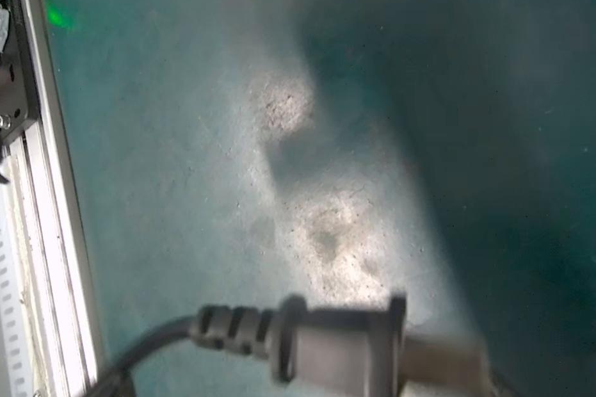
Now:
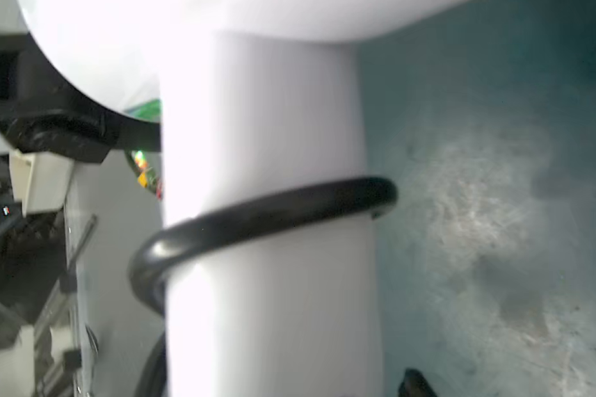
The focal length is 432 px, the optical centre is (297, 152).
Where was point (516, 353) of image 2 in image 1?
[253, 259]
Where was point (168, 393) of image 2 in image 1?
moved
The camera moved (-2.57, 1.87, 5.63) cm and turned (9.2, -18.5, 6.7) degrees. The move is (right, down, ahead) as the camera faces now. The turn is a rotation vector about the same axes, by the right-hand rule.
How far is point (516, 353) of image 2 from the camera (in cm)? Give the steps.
In image 1: (253, 259)
Lens distortion: small, but non-square pixels can throw off triangulation
Depth by eye ≈ 17.2 cm
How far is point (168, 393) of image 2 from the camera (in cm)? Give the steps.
In image 1: it moved, so can't triangulate
Depth by eye ≈ 6.7 cm
